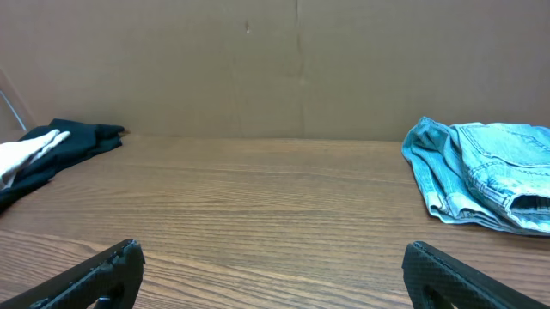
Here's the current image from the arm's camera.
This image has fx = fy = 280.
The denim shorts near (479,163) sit 40.2 cm from the gripper's fingertips.
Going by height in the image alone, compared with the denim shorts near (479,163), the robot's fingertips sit lower.
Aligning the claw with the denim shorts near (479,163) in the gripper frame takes 28.2 cm to the right and 9.8 cm down.
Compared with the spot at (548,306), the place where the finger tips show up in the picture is higher.
